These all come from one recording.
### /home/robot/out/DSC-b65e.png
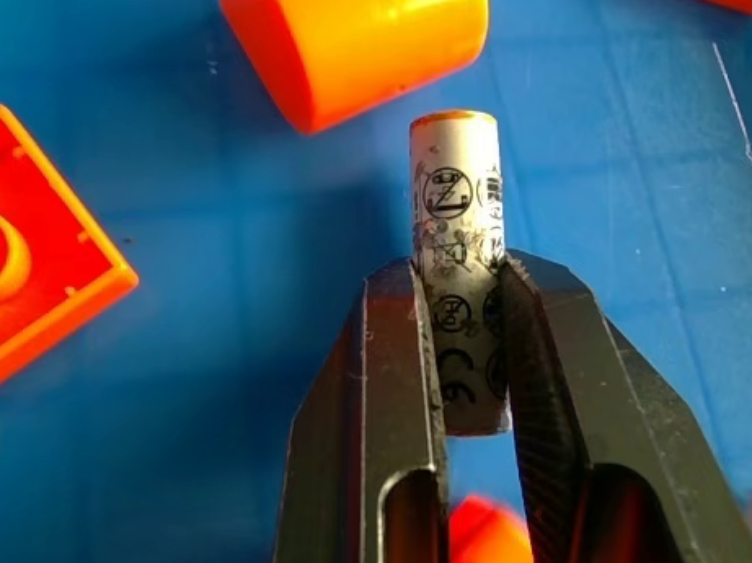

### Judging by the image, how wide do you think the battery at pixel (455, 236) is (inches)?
Around 0.4 inches

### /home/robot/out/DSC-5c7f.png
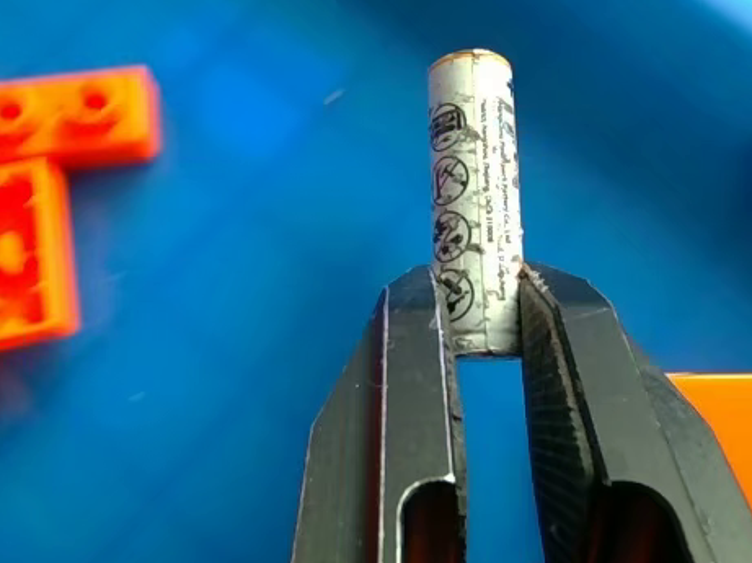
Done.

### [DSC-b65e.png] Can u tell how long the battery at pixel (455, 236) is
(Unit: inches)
Around 1.9 inches

